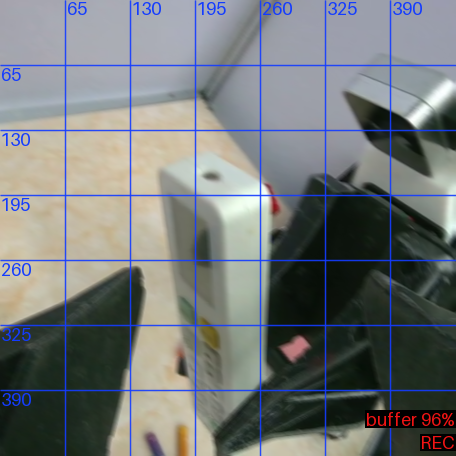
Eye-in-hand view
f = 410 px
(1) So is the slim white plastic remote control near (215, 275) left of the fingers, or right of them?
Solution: left
